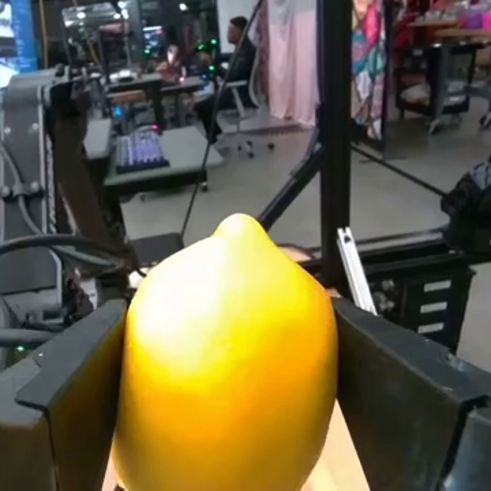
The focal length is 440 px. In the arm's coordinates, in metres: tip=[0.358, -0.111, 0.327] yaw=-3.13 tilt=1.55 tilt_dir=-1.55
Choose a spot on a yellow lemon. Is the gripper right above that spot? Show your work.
Yellow lemon: pixel (224, 347)
Where the gripper would land: (228, 326)
Offset right in the picture ≈ -0.001 m
Offset up in the picture ≈ -0.026 m
Picture right, in the arm's axes = (cos(yaw), sin(yaw)) = (cos(-3.13), sin(-3.13)) = (-1.000, -0.012)
Picture up, in the arm's axes = (-sin(yaw), cos(yaw)) = (0.012, -1.000)
Move = offset right × picture right + offset up × picture up = -0.001 × (-1.000, -0.012) + (-0.026) × (0.012, -1.000) = (0.001, 0.026) m
Target = tip + move = (0.358, -0.111) + (0.001, 0.026) = (0.359, -0.085) m
Distance to move = √(0.001² + 0.026²) = 0.026 m
Lined up (within 0.02 m)? 0.026 ≥ 0.02, so no
